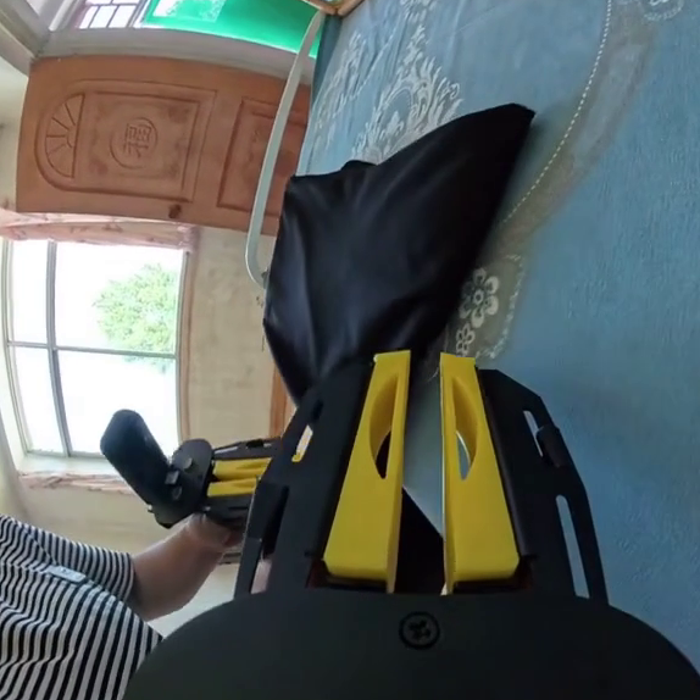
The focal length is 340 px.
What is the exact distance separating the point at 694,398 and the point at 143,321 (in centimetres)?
307.5

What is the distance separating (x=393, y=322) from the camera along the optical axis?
0.23 meters

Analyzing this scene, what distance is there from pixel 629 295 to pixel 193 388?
3.00 metres

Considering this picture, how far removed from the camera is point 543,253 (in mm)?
146

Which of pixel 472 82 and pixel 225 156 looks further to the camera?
pixel 225 156

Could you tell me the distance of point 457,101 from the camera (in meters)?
0.22

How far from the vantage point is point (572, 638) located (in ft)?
0.11

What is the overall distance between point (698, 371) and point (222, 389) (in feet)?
9.79

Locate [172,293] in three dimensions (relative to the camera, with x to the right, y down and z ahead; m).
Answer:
(-1.400, -0.447, 2.531)

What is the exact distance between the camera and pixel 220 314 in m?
2.60

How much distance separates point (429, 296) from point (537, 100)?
0.451ft

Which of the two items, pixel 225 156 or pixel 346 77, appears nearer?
pixel 346 77

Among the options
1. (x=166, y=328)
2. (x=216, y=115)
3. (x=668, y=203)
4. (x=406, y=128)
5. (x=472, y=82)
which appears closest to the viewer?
(x=668, y=203)

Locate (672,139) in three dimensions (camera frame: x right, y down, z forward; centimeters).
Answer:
(11.9, -8.7, 7.9)

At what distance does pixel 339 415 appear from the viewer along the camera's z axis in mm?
94

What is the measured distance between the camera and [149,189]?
151.8cm

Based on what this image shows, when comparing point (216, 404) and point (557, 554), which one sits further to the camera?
point (216, 404)

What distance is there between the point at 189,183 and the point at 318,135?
4.076 ft

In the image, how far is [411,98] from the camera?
0.29m

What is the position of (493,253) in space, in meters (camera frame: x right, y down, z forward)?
(0.080, -0.057, 0.181)

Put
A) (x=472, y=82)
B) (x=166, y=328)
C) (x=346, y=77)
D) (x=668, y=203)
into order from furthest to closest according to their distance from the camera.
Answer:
(x=166, y=328)
(x=346, y=77)
(x=472, y=82)
(x=668, y=203)

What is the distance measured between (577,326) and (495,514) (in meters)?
0.10

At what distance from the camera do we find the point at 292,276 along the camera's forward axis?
15.24 inches
